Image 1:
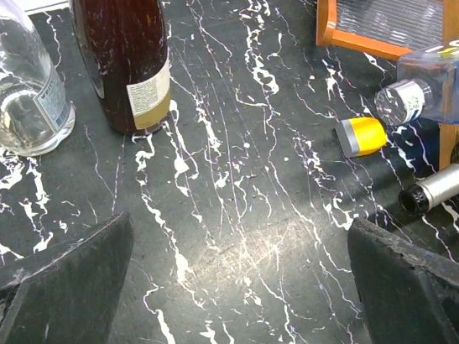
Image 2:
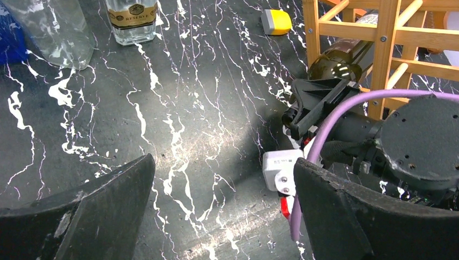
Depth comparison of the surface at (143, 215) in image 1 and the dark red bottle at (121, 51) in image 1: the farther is the surface at (143, 215) in image 1.
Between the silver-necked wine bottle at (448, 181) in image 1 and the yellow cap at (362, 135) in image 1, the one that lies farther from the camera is the yellow cap.
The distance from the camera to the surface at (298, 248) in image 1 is 386 mm.
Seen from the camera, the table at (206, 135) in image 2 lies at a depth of 362 mm.
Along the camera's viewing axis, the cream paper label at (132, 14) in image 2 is 305 mm out.
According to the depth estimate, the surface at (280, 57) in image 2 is 446 mm from the camera.
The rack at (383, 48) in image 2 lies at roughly 296 mm from the camera.
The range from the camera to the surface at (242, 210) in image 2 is 348 mm.
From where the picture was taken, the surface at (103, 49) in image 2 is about 350 mm away.
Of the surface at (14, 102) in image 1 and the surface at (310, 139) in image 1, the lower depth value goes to the surface at (14, 102) in image 1.
